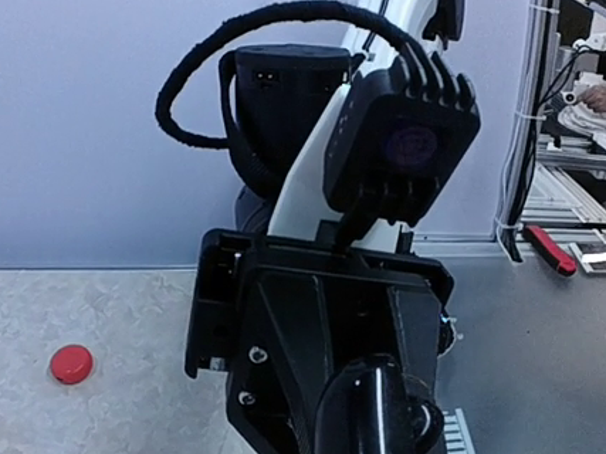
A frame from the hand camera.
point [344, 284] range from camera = 16 cm
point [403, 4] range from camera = 37 cm
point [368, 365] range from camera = 10 cm
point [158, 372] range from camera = 50 cm
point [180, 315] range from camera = 59 cm
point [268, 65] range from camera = 22 cm
